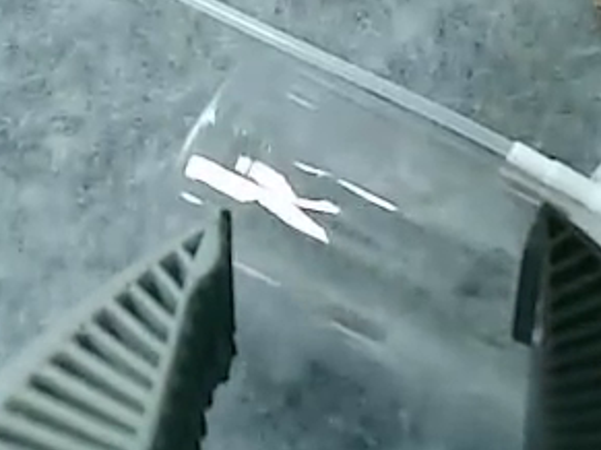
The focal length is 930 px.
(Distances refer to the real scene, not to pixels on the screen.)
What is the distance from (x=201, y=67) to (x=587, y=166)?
3.18 inches

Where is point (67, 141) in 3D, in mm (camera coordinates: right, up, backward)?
(-44, 16, -176)

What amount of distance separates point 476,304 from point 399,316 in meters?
0.01

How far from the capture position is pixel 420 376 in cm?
17.0

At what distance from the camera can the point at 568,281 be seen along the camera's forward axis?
0.12 m

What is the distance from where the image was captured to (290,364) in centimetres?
16.9

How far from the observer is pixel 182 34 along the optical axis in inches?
7.25

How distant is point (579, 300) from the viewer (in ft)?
0.39

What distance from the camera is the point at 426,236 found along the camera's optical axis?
0.582 feet

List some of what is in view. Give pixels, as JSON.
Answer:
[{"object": "clear bottle", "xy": [302, 151]}]

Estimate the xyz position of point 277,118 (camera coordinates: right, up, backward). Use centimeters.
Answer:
(-0.4, 2.1, -18.2)

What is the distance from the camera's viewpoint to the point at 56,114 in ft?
0.58

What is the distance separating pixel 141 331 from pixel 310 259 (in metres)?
0.07

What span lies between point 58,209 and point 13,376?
0.242 ft

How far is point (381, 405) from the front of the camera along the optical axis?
0.551 ft
